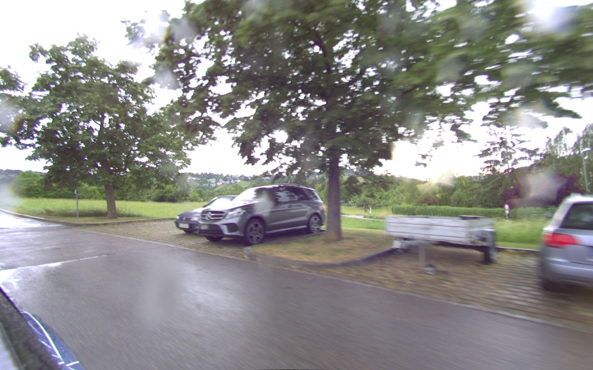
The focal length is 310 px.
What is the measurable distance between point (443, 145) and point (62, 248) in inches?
467

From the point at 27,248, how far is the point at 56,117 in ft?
36.8

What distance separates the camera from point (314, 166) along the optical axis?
812 cm

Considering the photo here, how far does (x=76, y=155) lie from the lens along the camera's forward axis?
16614mm

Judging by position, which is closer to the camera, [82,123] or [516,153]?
[82,123]

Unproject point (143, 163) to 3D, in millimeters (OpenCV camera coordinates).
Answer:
(-8045, -1077, 16683)

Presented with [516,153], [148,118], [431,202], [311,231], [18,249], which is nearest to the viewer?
[18,249]

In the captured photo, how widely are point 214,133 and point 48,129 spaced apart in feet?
41.8

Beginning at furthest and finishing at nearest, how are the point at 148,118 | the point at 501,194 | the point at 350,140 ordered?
1. the point at 501,194
2. the point at 148,118
3. the point at 350,140

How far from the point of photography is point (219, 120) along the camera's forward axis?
8.71m

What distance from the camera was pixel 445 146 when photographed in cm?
862

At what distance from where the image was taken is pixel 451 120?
904 centimetres

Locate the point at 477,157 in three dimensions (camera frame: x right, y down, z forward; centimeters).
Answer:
(2531, -357, 4199)

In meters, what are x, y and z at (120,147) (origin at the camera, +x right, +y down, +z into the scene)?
(-9.47, -1.95, 17.00)

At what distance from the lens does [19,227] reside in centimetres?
1308

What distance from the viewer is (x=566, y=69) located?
11.4 ft

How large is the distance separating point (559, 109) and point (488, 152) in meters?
44.3

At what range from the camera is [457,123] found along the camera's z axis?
8775 mm

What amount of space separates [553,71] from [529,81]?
1.13 ft

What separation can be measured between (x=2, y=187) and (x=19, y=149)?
2715 inches

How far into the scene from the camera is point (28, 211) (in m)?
21.2

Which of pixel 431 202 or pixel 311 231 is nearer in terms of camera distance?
pixel 311 231

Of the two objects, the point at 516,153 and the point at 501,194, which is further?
the point at 516,153
